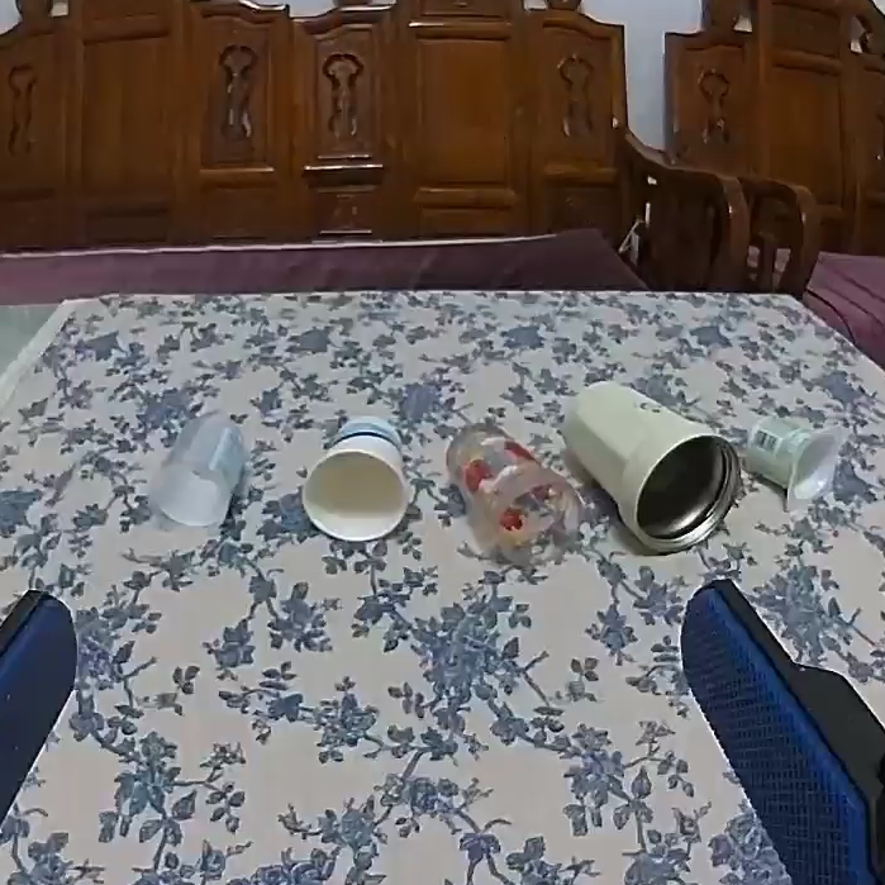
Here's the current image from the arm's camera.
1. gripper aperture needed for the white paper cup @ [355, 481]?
Close to 2.9 inches.
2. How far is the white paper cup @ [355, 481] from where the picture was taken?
The depth is 20.6 inches.
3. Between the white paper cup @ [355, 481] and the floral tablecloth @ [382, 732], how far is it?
I'd say 7.2 inches.
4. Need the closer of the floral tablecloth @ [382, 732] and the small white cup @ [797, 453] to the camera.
The floral tablecloth is closest.
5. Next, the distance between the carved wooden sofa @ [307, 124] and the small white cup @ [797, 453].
Around 49.2 inches.
